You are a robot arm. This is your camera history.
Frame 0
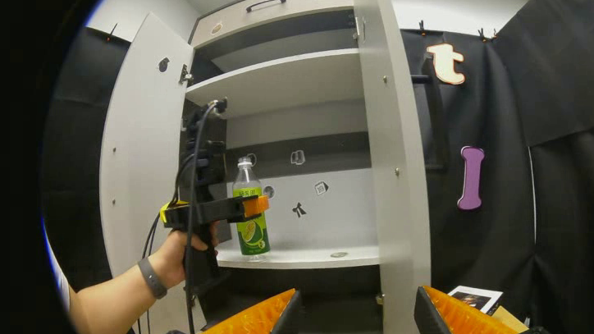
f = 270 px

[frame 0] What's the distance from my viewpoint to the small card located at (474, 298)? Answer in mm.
481 millimeters
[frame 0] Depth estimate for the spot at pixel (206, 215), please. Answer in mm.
323 millimeters
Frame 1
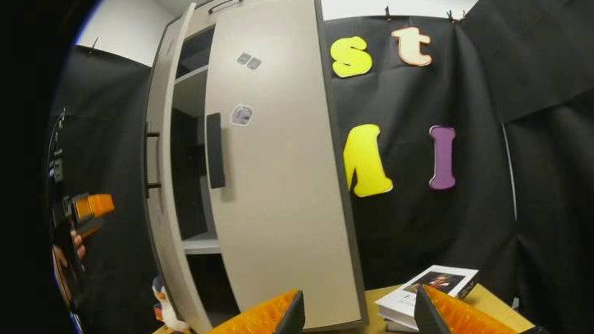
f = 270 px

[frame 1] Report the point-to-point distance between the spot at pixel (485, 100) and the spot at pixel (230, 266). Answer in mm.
1357 millimeters
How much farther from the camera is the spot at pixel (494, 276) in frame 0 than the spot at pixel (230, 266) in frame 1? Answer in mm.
445 millimeters
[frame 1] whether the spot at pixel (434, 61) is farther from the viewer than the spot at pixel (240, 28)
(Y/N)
Y
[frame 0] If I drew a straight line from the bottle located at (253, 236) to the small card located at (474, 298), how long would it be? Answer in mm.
605 millimeters
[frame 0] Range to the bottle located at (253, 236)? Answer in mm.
558 millimeters
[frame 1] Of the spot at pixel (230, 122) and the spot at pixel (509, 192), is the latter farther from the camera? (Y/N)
Y
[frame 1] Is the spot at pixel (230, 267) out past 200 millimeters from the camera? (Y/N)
Y
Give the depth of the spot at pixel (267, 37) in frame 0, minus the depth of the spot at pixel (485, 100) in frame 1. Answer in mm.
-374 millimeters
